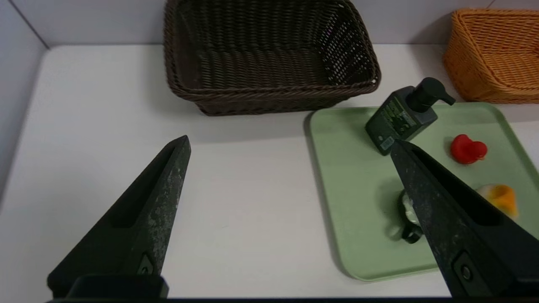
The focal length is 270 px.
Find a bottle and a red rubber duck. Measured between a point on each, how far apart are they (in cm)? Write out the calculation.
Bottle: pixel (405, 115), depth ≈ 37.6 cm
Red rubber duck: pixel (468, 150), depth ≈ 43.9 cm
Difference in the image plane ≈ 14.6 cm
Depth difference = 43.9 - 37.6 = 6.3 cm
Distance = sqrt(difference in the image plane^2 + depth difference^2) = sqrt(14.6^2 + 6.3^2) = 15.9 cm
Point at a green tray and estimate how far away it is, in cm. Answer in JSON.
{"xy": [362, 184], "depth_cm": 41.7}
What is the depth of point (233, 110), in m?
0.429
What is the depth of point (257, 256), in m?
0.356
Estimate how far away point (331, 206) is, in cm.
39.2
